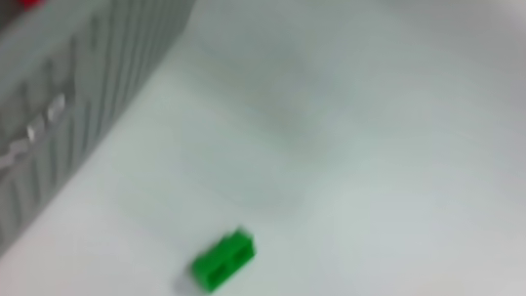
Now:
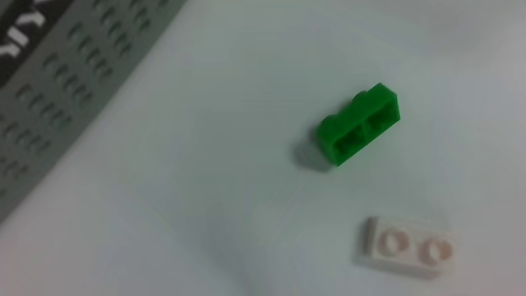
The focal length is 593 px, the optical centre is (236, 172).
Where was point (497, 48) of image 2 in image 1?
[323, 198]
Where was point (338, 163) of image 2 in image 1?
[210, 291]
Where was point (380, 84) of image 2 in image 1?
[240, 226]
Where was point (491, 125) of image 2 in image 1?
[324, 257]
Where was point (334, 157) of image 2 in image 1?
[207, 287]
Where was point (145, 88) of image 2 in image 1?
[46, 234]
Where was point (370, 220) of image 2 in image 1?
out of view
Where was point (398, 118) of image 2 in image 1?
[256, 253]
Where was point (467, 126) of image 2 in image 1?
[307, 258]
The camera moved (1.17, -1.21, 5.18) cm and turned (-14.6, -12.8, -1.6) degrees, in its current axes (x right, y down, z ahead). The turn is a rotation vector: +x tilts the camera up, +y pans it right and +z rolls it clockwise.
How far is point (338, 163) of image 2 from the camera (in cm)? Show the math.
Same point in image 1: (210, 291)
Lens distortion: small
Corrected for the turn = (210, 291) rotated by (14.6, 12.8, 1.6) degrees = (342, 139)
Shift in y = 139 − 163 = -24 px
Pixels from centre = 139 − 172 = -33 px
Depth = (focal length × move down − pixels from centre × move ahead) / shift = (593 × (-1.21) − (-33) × 5.18) / (-24) = (-717.53 − (-170.94)) / (-24) = -546.59 / (-24) = 22.8 cm
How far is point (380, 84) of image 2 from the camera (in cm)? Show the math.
Same point in image 1: (240, 226)
Lens distortion: small
Corrected for the turn = (240, 226) rotated by (14.6, 12.8, 1.6) degrees = (377, 75)
Shift in y = 75 − 84 = -9 px, too small to triangulate
Depth by eye ≈ 22.4 cm
